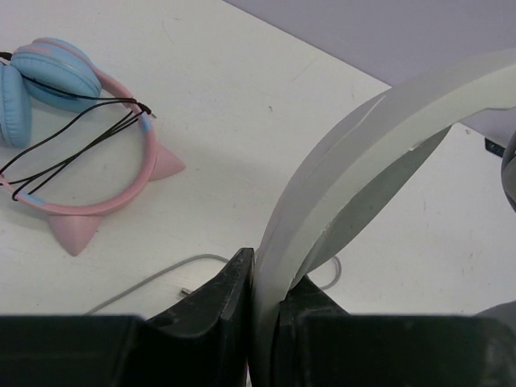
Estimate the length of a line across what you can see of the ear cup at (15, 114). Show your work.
Physical span ~ 7.9 cm
Opposite edges: (15, 69), (15, 146)
Span in pixels = 146 - 69 = 77 px
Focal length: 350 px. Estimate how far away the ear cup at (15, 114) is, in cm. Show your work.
Depth = focal length * physical span / span in pixels = 350 * 7.9 / 77 = 35.9 cm
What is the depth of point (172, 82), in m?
0.503
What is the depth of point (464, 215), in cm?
66.0
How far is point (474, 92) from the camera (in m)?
0.071
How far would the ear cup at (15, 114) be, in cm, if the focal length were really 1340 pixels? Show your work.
Depth = focal length * physical span / span in pixels = 1340 * 7.9 / 77 = 137.5 cm
